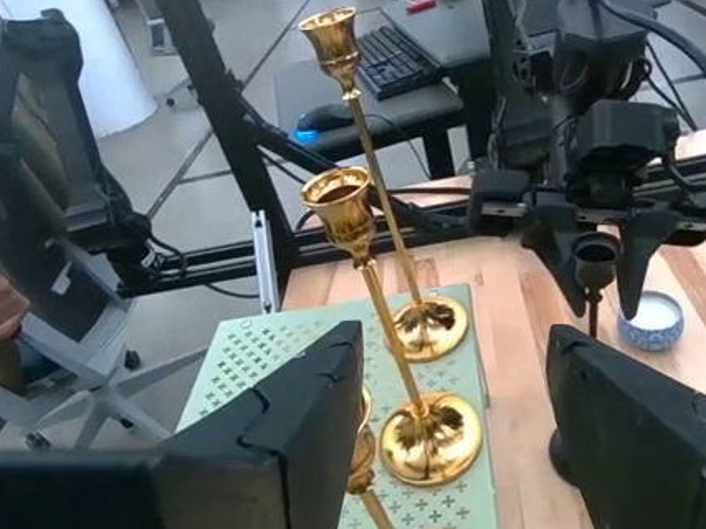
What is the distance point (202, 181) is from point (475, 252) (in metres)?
2.941

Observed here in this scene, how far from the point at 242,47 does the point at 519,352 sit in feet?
15.028

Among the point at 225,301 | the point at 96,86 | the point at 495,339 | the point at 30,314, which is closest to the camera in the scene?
the point at 495,339

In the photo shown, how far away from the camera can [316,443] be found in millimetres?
72

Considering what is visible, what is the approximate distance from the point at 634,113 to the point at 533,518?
0.325m

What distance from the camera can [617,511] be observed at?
74 mm

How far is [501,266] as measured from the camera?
0.687 meters

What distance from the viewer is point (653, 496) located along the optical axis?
65 millimetres

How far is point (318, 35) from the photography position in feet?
0.907

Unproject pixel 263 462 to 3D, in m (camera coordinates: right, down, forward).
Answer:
(-0.009, 0.021, 0.057)

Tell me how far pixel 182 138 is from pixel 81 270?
295.9 centimetres

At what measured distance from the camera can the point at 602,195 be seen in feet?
1.143

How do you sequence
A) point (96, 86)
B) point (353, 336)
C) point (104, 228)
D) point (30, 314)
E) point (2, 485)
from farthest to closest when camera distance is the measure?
point (96, 86) > point (30, 314) > point (104, 228) > point (353, 336) > point (2, 485)

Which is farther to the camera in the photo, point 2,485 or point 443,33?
point 443,33

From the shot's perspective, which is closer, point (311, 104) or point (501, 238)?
point (501, 238)

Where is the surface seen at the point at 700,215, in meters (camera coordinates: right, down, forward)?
(0.250, -0.035, 0.359)

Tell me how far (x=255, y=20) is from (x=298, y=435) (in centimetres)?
528.9

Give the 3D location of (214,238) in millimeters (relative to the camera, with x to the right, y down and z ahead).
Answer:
(-690, -131, 2771)

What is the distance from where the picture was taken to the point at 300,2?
4.668 metres

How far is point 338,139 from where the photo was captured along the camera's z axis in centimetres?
101.7

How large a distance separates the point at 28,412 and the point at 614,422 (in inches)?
63.06

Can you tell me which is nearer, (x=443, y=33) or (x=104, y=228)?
(x=104, y=228)

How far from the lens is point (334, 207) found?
0.229 m
